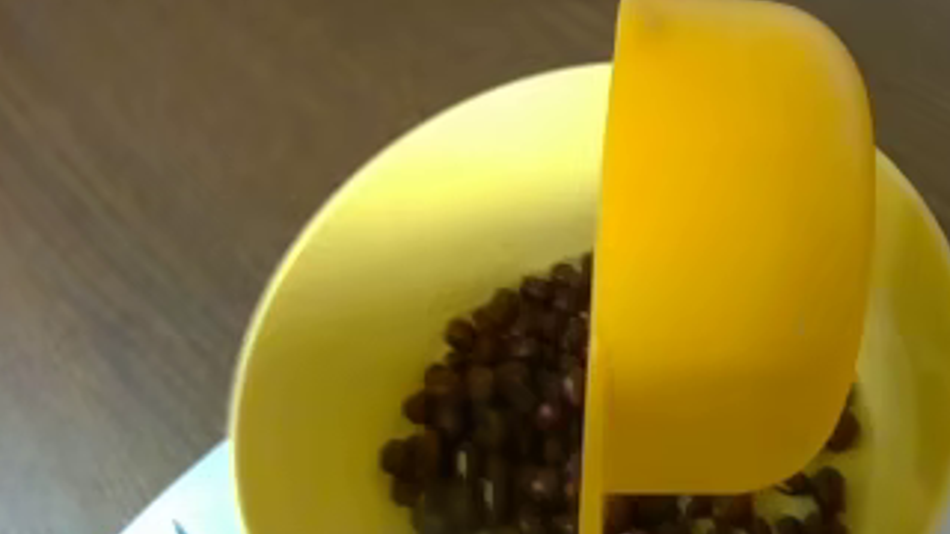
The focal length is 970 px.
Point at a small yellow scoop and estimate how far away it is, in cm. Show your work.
Location: (737, 140)
Edges: (591, 308), (863, 328)
Size in pixels = sqrt((863 - 591)**2 + (328 - 308)**2) = 273 px
Real size ~ 2.8 cm
Distance from the camera = focal length * real size / size in pixels = 970 * 2.8 / 273 = 9.9 cm
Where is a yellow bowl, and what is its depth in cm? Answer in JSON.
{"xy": [458, 212], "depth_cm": 19.4}
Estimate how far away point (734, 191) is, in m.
0.097
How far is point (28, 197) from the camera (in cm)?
32.5
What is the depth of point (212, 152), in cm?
31.8
